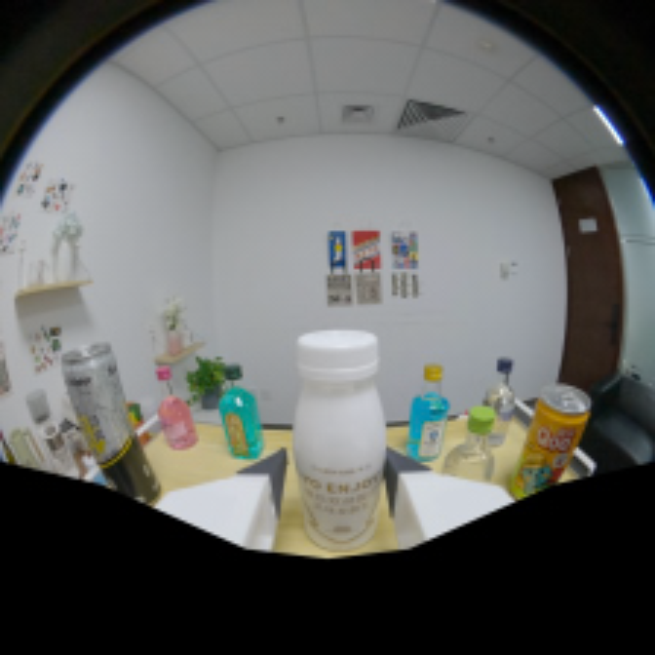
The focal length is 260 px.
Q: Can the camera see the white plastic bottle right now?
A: Yes.
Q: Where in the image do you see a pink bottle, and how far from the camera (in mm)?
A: <176, 419>, 237 mm
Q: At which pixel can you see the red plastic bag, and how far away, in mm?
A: Not in frame.
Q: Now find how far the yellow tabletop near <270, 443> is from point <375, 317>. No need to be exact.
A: Roughly 1736 mm.
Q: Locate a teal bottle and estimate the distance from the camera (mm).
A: <241, 416>, 227 mm
